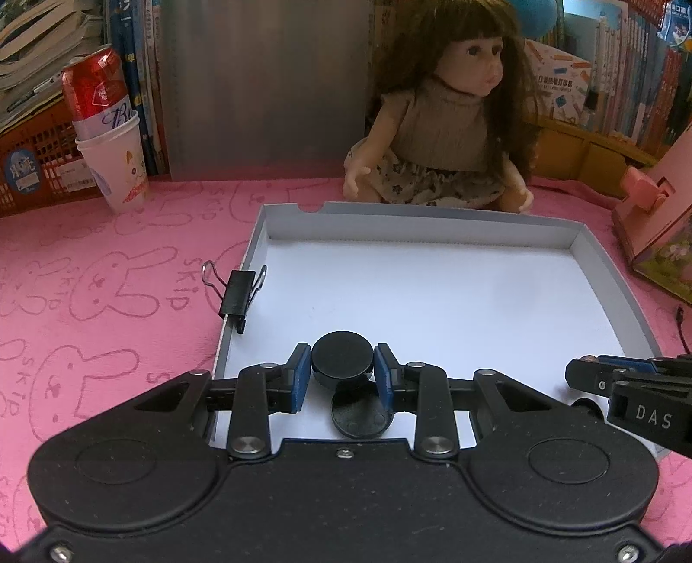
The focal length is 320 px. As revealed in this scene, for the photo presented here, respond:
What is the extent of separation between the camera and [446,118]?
25.8 centimetres

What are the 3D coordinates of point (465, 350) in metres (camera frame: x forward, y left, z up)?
(0.197, -0.079, -0.050)

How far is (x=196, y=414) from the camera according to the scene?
0.234 ft

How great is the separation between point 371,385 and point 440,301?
8.8cm

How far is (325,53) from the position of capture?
0.281 meters

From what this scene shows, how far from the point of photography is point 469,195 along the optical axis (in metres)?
0.299

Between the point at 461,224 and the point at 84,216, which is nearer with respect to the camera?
the point at 461,224

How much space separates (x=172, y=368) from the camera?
0.177 meters

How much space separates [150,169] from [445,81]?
34.2 cm

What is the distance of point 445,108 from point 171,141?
297 mm

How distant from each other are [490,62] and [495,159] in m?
0.097

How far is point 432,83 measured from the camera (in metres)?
0.241

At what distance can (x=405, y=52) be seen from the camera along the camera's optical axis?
21.8 cm

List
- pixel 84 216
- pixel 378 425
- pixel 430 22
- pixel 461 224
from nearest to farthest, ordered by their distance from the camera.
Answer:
pixel 378 425 < pixel 430 22 < pixel 461 224 < pixel 84 216

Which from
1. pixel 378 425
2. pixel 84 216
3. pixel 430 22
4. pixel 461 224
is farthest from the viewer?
pixel 84 216

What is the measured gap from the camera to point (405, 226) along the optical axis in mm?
256

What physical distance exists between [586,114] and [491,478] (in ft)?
1.575

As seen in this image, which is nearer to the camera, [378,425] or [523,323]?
[378,425]

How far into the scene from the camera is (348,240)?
263 millimetres

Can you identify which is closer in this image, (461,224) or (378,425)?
(378,425)

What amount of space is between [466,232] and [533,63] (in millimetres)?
248

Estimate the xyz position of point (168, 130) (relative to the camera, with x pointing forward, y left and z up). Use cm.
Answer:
(30.6, 20.4, 16.4)

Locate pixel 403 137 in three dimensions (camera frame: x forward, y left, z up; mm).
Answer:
(285, -56, 128)
